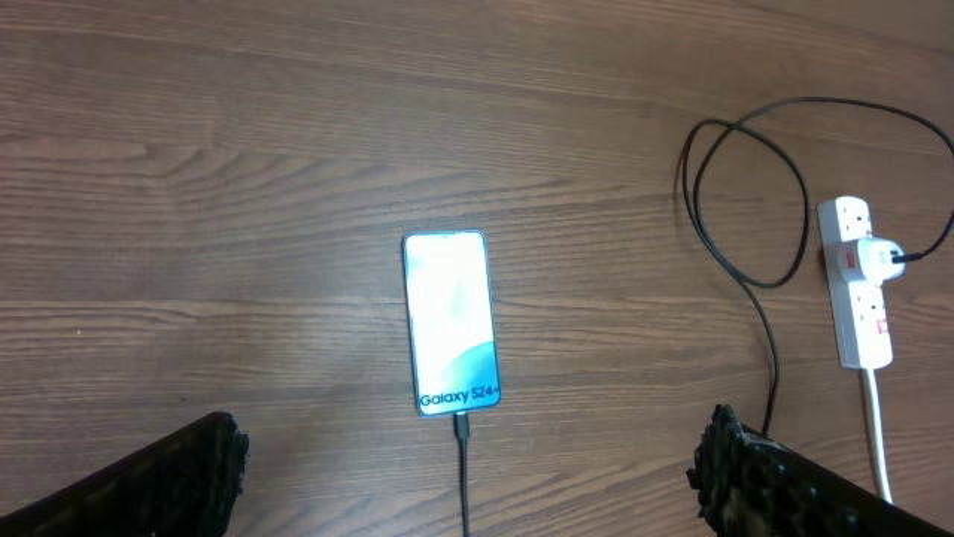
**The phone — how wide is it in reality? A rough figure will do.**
7 cm

